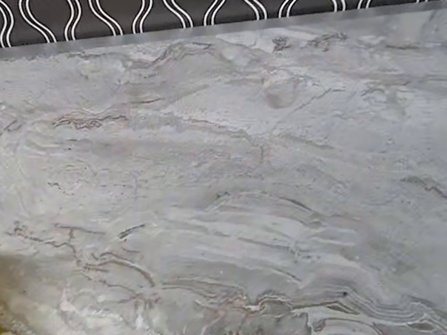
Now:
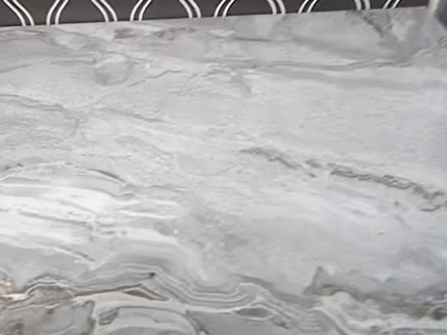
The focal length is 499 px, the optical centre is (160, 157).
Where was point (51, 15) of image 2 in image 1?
[208, 15]
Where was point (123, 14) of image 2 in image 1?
[273, 10]
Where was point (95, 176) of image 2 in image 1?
[286, 204]
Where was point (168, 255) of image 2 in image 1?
[354, 277]
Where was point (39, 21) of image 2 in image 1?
[197, 21]
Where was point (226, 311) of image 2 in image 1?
[402, 324]
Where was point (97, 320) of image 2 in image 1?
[312, 328]
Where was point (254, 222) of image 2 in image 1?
[416, 250]
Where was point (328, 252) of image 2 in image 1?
out of view
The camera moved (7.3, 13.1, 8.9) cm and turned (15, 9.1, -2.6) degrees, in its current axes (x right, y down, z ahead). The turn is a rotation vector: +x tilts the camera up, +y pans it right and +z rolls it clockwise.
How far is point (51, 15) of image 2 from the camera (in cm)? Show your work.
Match in image 1: (208, 15)
Lens distortion: small, but non-square pixels can throw off triangulation
Depth ≈ 48.5 cm
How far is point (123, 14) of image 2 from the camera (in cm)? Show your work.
Match in image 1: (273, 10)
Lens distortion: small, but non-square pixels can throw off triangulation
Depth ≈ 48.4 cm
